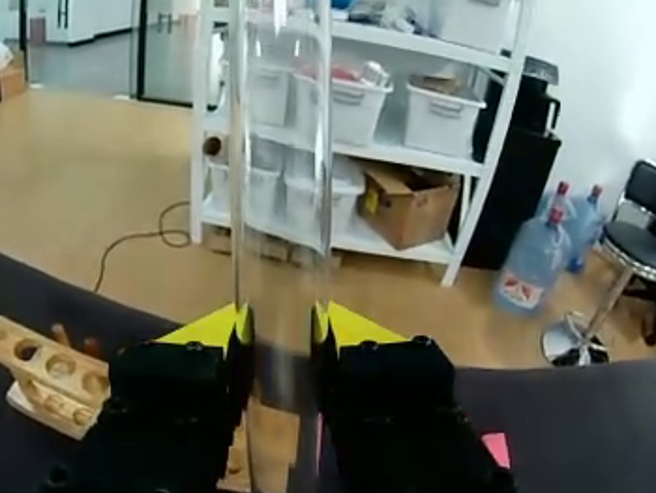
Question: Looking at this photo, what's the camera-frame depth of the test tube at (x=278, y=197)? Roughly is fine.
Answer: 0.1 m

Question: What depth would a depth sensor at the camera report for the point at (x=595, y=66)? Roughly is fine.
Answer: 1.5 m

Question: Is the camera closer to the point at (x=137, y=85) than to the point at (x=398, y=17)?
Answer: no

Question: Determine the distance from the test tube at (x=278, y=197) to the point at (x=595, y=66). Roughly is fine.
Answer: 2.2 m

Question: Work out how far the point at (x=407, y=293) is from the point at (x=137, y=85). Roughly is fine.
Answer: 3.0 m

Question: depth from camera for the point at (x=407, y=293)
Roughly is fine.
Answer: 1.7 m

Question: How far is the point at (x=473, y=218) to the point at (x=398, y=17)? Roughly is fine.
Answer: 0.8 m

